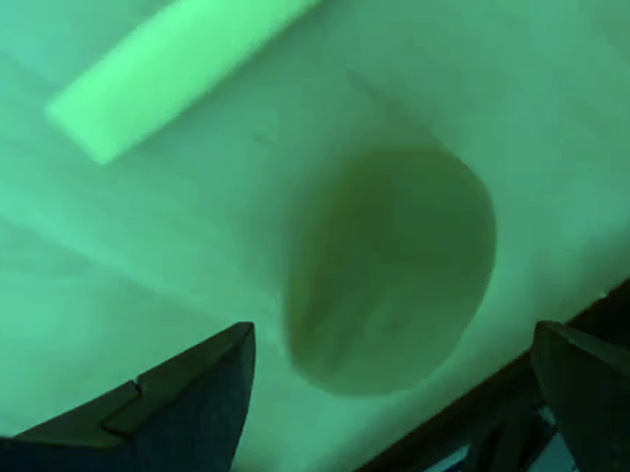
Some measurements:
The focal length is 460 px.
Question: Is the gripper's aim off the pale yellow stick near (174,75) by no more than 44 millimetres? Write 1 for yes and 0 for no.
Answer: 0

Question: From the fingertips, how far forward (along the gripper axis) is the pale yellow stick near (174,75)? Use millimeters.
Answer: That'd be 18 millimetres.

